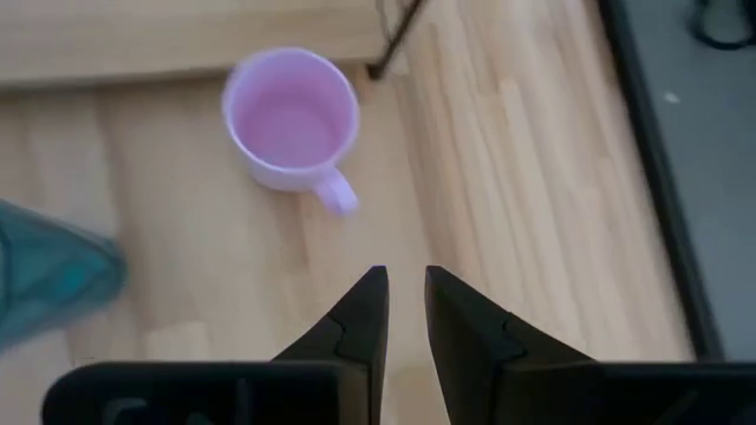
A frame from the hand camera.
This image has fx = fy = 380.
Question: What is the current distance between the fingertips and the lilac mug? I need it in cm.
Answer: 24.4 cm

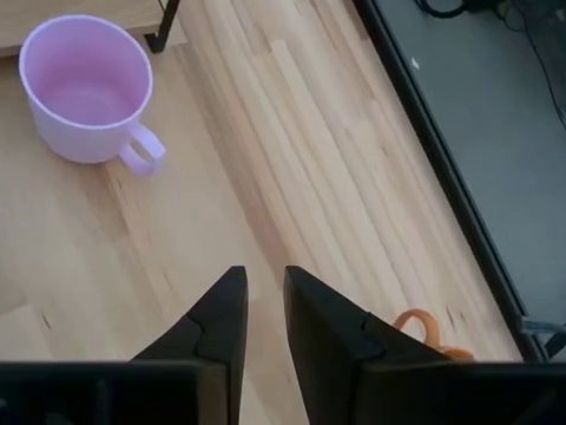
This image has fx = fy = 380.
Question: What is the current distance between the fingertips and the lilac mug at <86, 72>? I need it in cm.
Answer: 28.0 cm

